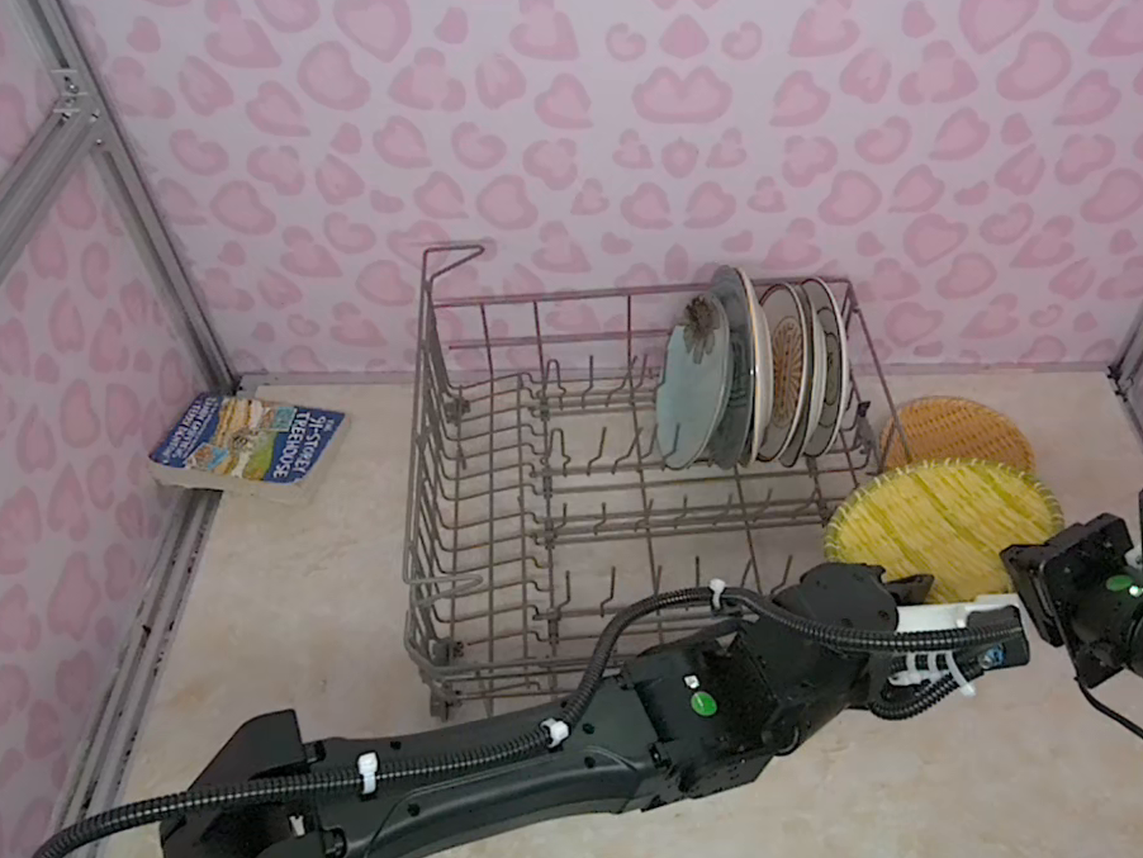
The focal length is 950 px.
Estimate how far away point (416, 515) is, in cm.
90.3
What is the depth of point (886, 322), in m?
1.216
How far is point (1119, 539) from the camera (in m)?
0.600
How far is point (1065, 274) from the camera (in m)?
1.153
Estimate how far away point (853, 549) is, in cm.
76.3
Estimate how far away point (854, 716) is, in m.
0.933
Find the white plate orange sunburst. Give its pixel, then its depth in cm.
(792, 359), 96.6 cm
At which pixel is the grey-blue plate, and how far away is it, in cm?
(734, 284), 95.7 cm
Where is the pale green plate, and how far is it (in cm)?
(695, 369), 107.9 cm
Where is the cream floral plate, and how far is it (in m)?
(820, 303), 0.978 m
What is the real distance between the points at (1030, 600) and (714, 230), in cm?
61.8
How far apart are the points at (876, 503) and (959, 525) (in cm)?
7.1
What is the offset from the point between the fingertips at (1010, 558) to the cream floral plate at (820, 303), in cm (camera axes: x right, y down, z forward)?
-8.5, -23.3, 27.6
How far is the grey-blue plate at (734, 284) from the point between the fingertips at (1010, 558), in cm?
39.8
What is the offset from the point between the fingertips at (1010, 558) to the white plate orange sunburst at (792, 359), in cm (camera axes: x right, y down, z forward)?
-11.5, -17.4, 26.4
